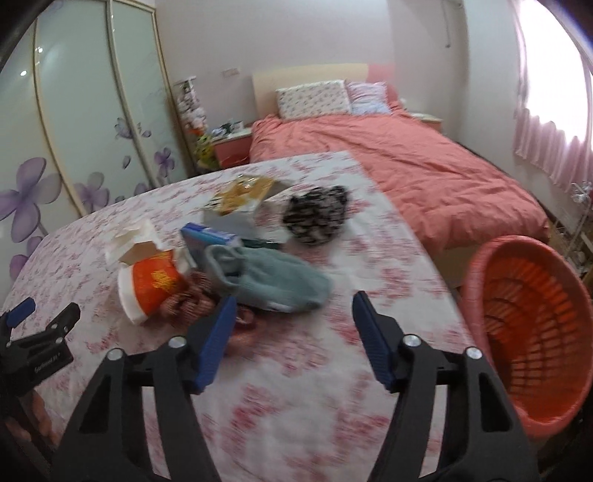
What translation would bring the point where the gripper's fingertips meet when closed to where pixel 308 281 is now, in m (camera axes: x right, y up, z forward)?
(0.009, 0.005, 0.051)

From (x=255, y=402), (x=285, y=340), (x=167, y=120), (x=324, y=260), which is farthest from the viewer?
(x=167, y=120)

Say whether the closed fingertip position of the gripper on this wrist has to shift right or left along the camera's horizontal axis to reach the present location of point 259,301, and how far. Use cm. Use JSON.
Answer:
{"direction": "left", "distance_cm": 2.8}

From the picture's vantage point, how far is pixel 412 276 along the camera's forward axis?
7.87 inches

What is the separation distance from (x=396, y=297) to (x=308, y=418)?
0.126 meters

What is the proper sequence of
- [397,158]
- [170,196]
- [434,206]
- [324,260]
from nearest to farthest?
1. [324,260]
2. [170,196]
3. [434,206]
4. [397,158]

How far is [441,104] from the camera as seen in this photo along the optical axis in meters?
2.026

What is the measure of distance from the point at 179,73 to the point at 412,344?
8.901 ft

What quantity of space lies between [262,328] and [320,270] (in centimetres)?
8.5

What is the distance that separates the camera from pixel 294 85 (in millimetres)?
1841

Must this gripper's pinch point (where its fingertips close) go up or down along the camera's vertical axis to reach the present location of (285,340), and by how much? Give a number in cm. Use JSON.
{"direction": "down", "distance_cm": 4.3}

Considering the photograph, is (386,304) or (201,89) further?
(201,89)

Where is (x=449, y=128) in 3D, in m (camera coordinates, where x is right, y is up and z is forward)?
(2.040, 1.509, 2.236)

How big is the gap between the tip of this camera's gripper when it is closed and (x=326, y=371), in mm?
65

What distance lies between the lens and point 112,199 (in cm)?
109.8

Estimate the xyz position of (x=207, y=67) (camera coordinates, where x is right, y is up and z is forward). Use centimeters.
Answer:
(-89.1, 177.9, 168.4)

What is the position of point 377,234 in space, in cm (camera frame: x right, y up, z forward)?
(9.5, 0.9, 25.1)

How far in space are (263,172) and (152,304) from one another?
0.323 meters

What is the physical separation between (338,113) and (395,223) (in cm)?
199.3

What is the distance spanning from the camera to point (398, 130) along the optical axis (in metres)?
1.423

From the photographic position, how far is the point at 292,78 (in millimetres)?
1802

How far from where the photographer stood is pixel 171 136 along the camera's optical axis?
1.863 metres

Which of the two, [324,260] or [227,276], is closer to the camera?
[227,276]

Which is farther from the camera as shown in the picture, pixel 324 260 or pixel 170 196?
pixel 170 196

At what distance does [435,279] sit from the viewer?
19.1 cm

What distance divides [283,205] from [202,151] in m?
2.241

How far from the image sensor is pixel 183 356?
2.67 inches
